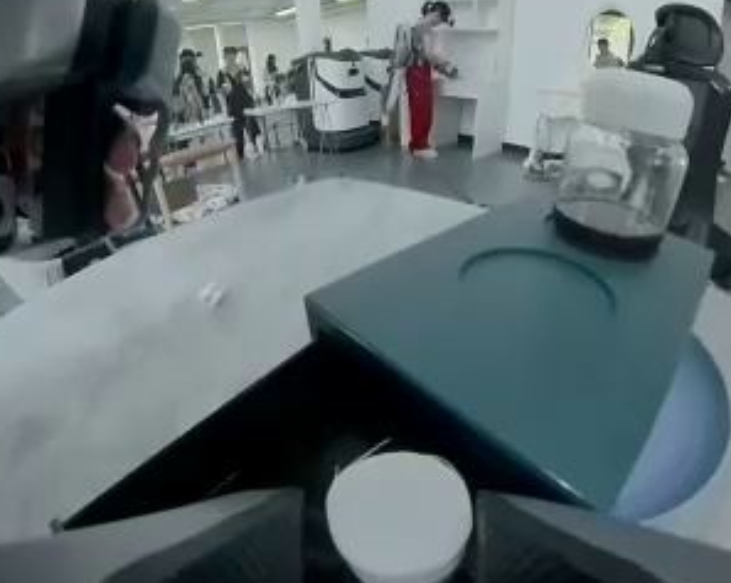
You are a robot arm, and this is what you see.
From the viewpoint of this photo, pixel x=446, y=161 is 3.539 meters away.
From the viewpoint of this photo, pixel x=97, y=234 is 0.139 meters away.
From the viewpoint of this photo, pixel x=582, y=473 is 0.096 meters away.
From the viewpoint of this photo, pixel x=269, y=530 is 0.074 meters away.
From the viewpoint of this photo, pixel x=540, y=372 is 0.131 meters away.
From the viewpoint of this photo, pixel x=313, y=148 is 3.967 meters away.
